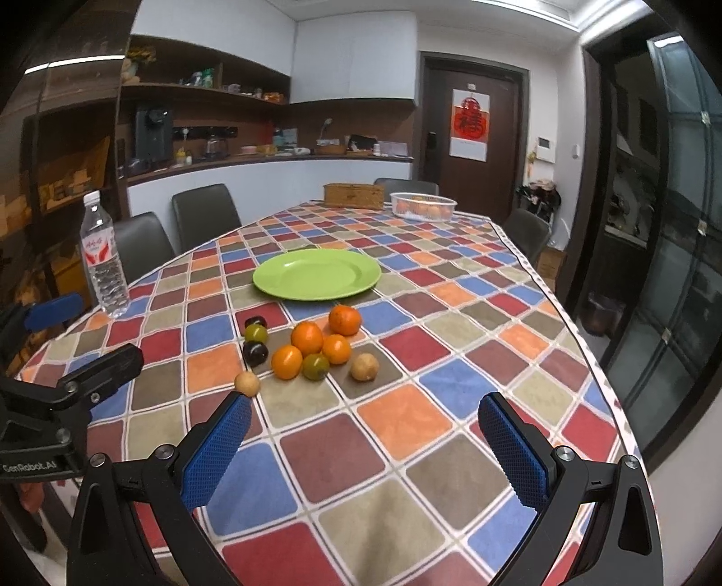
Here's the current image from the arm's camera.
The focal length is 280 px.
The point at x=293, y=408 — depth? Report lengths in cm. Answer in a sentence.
The estimated depth of the point at x=293, y=408 from the camera is 24.2 centimeters.
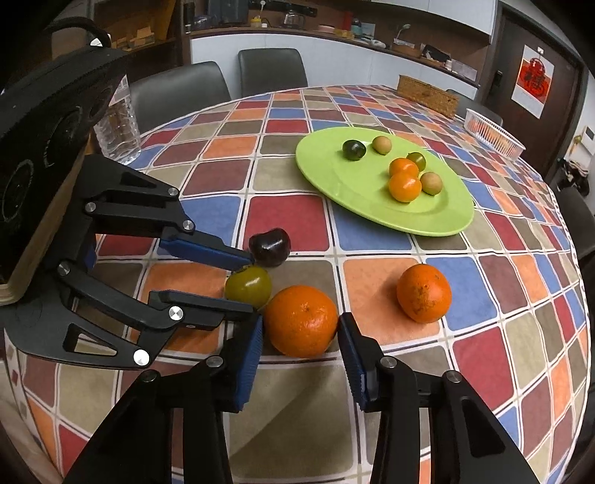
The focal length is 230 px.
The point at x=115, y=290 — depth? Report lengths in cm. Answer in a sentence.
The estimated depth of the point at x=115, y=290 from the camera is 7.6 centimeters.
